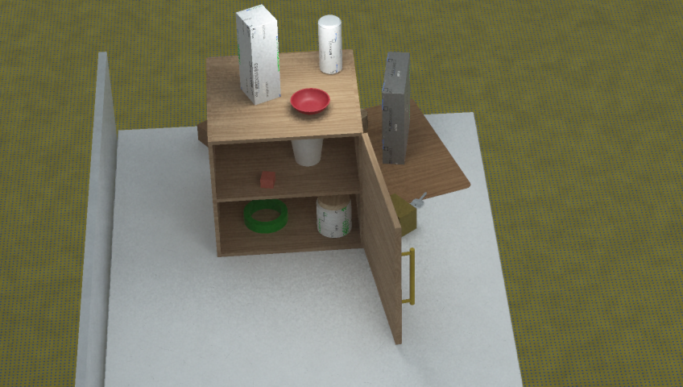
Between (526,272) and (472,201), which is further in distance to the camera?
(526,272)

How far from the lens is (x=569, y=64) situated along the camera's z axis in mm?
6578

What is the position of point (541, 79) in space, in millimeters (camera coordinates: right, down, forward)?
(668, -380, 6517)

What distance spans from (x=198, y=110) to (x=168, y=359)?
7.422 ft

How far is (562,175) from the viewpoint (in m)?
6.122

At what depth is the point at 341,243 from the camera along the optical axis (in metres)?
4.532

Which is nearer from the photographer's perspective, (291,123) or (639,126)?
(291,123)

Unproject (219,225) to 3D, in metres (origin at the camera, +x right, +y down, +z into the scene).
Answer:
(-0.283, 0.074, 4.527)

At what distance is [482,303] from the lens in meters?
4.377

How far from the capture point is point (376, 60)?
6620mm

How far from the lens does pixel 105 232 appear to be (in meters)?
4.492

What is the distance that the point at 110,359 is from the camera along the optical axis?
426.5cm

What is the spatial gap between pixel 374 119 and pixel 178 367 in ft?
3.206

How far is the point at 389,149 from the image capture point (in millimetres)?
4741

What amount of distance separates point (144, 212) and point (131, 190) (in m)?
0.091

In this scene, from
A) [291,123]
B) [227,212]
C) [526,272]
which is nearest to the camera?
[291,123]

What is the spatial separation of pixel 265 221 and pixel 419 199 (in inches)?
14.68

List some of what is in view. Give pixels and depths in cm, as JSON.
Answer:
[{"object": "bowl", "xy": [310, 101], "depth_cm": 440.4}]
